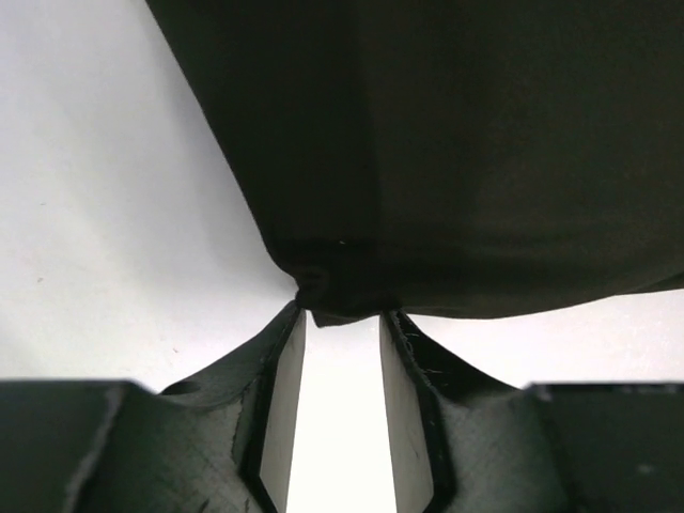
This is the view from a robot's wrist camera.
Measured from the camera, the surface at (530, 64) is 11 centimeters away.
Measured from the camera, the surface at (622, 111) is 11 centimeters away.
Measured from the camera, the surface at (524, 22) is 10 centimeters away.
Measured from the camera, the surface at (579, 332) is 16 centimeters away.
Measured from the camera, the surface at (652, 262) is 14 centimeters away.
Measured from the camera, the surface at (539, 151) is 12 centimeters away.
